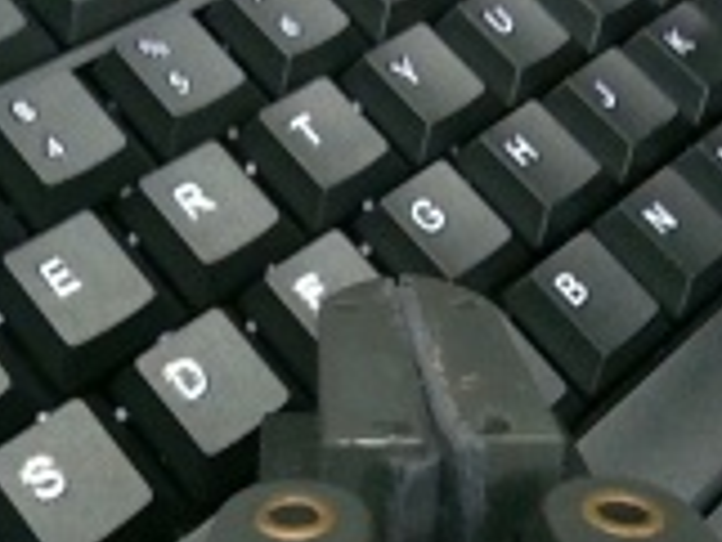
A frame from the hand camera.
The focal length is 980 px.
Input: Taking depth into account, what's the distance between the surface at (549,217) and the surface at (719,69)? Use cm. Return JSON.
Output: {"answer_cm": 4}
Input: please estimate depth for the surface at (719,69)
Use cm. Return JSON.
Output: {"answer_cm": 15}
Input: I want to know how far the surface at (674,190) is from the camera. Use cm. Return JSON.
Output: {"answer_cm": 14}
